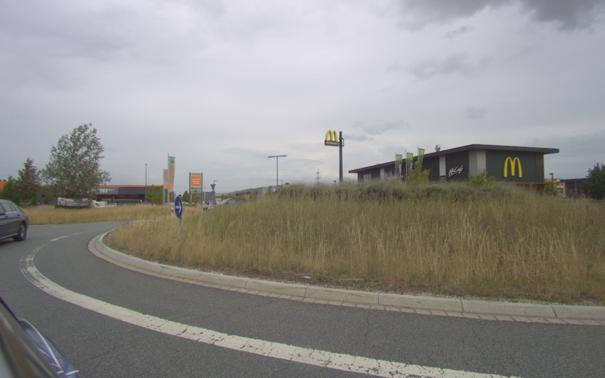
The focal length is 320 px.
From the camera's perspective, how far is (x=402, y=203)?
10394mm

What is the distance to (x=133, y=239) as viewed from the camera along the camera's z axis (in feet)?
28.3

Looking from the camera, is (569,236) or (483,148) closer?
(569,236)

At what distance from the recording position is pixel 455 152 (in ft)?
159

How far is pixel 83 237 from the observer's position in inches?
452

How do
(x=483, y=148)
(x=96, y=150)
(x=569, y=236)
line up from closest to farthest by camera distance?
(x=569, y=236) → (x=96, y=150) → (x=483, y=148)

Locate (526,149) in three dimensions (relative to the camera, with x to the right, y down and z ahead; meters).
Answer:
(33.39, -5.67, 47.80)

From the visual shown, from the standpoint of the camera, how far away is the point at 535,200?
10.1 meters

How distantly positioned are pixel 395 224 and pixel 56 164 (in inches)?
1622

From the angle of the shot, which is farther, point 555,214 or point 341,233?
point 555,214

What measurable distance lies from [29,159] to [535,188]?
165 feet

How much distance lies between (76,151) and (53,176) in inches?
180

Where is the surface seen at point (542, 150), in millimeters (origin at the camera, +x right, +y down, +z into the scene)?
(36664, -5748, 49027)

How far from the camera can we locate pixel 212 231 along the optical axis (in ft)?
31.3

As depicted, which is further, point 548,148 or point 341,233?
point 548,148

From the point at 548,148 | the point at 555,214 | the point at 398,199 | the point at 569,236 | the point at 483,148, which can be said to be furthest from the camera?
the point at 548,148

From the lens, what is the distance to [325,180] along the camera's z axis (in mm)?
13925

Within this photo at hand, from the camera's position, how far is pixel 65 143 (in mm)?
37360

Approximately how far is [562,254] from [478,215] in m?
3.13

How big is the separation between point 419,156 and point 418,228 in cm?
4889

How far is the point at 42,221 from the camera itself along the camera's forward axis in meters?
25.4

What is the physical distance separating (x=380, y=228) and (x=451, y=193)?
15.3 ft

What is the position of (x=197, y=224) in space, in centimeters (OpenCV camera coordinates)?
(-387, 125, 1157)
